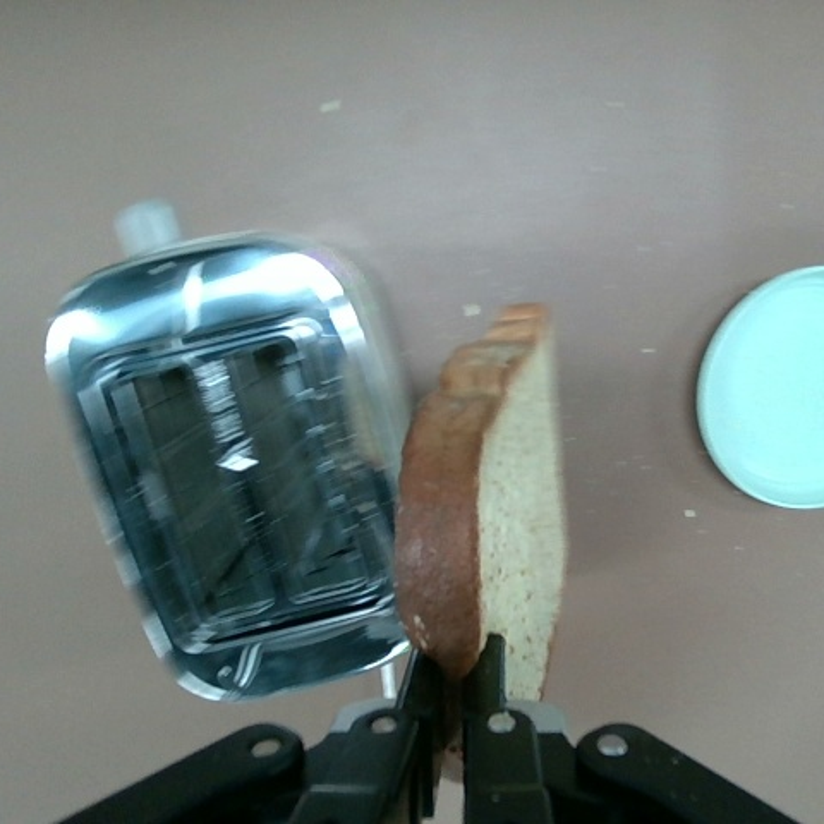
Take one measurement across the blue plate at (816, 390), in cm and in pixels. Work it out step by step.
Physical span ≈ 19.9 cm
Opposite edges: (817, 266), (817, 507)
Span in pixels = 507 − 266 = 241 px
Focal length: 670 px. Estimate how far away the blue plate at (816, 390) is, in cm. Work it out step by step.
Depth = focal length × physical span ÷ span in pixels = 670 × 19.9 ÷ 241 = 55.3 cm
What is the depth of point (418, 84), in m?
0.480
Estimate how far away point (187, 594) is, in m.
0.347
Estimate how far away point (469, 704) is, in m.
0.128
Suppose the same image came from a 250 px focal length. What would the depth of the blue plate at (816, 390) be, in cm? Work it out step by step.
Depth = focal length × physical span ÷ span in pixels = 250 × 19.9 ÷ 241 = 20.6 cm
